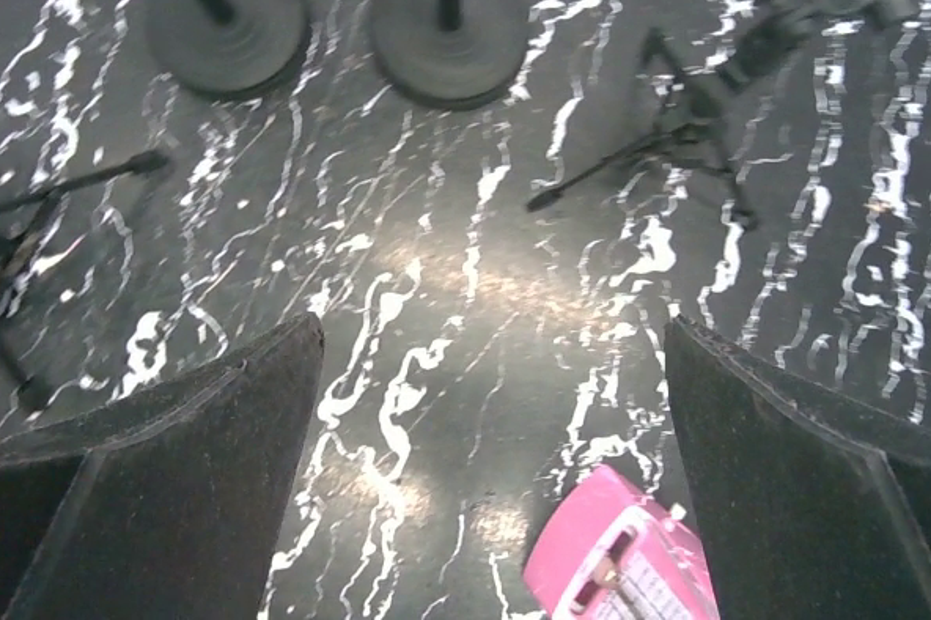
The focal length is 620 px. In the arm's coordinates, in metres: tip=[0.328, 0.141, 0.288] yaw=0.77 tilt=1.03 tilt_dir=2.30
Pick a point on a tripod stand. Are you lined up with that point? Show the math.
Tripod stand: at (14, 254)
Where the gripper would land if it went straight down: (464, 345)
Offset right in the picture ≈ -0.294 m
Offset up in the picture ≈ 0.058 m
Picture right, in the arm's axes = (cos(yaw), sin(yaw)) = (cos(0.77), sin(0.77)) = (0.718, 0.696)
Picture up, in the arm's axes = (-sin(yaw), cos(yaw)) = (-0.696, 0.718)
Move = offset right · picture right + offset up · picture up = -0.294 · (0.718, 0.696) + 0.058 · (-0.696, 0.718) = (-0.251, -0.163) m
Goal = tip + move = (0.328, 0.141) + (-0.251, -0.163) = (0.077, -0.022) m
Distance to move = √((-0.251)² + (-0.163)²) = 0.299 m
Lined up (within 0.02 m)? 0.299 ≥ 0.02, so no
